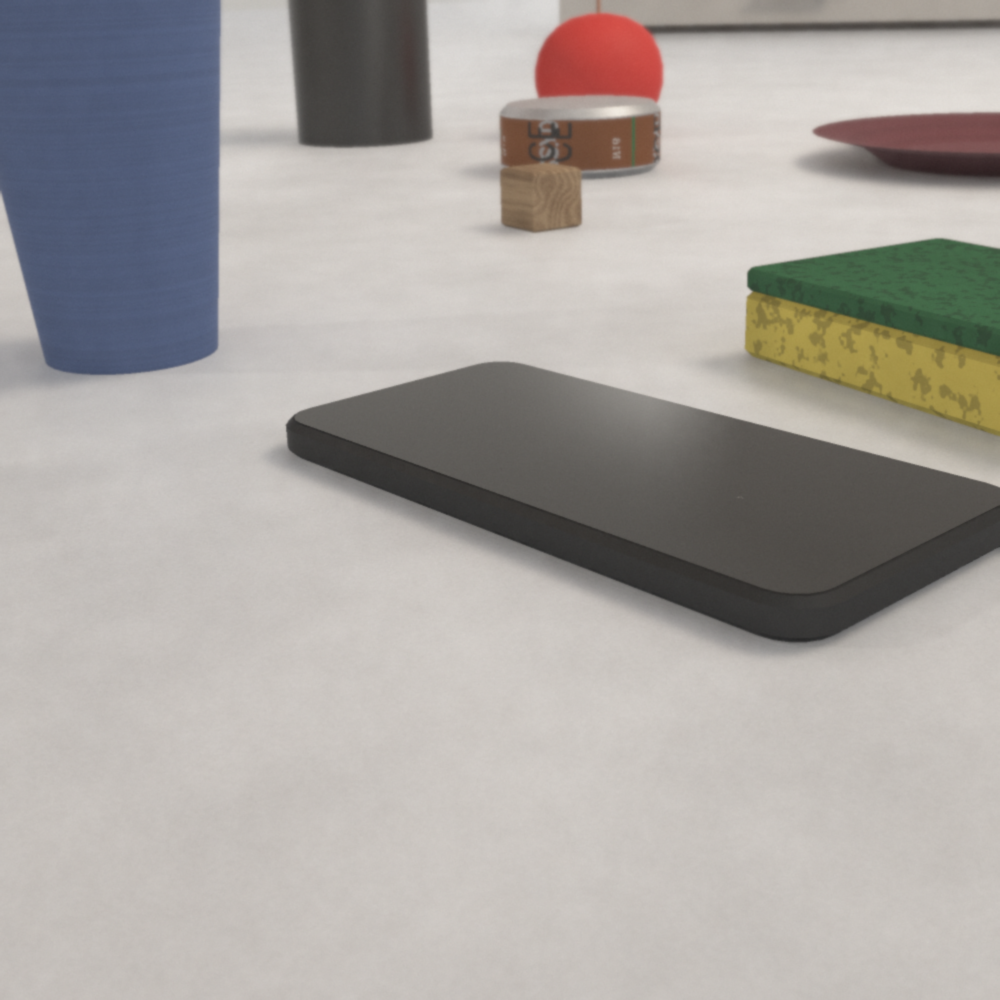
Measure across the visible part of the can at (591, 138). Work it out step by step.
True span ≈ 8.3 cm
Opposite edges: (500, 138), (660, 138)
Span in pixels = 660 − 500 = 160 px
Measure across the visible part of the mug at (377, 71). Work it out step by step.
True span ≈ 8.5 cm
Opposite edges: (293, 75), (429, 69)
Span in pixels = √((429 − 293)² + (75 − 69)²) = 136 px
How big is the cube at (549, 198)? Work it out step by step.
True span ≈ 3.3 cm
Opposite edges: (501, 198), (581, 198)
Span in pixels = 581 − 501 = 80 px
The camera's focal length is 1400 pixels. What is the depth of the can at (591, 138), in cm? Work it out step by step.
Distance = focal length × true span ÷ span in pixels = 1400 × 8.3 ÷ 160 = 72.6 cm
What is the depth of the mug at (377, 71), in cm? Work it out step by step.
Distance = focal length × true span ÷ span in pixels = 1400 × 8.5 ÷ 136 = 87.5 cm
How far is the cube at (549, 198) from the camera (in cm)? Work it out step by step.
Distance = focal length × true span ÷ span in pixels = 1400 × 3.3 ÷ 80 = 57.8 cm
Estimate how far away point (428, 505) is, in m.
0.278
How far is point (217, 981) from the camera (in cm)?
15.0
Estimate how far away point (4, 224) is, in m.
0.632
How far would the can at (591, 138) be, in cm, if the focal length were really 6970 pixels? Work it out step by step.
Distance = focal length × true span ÷ span in pixels = 6970 × 8.3 ÷ 160 = 361.6 cm
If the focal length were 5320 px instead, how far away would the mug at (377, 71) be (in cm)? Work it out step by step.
Distance = focal length × true span ÷ span in pixels = 5320 × 8.5 ÷ 136 = 332.5 cm
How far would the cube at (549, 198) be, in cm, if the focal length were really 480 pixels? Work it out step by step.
Distance = focal length × true span ÷ span in pixels = 480 × 3.3 ÷ 80 = 19.8 cm
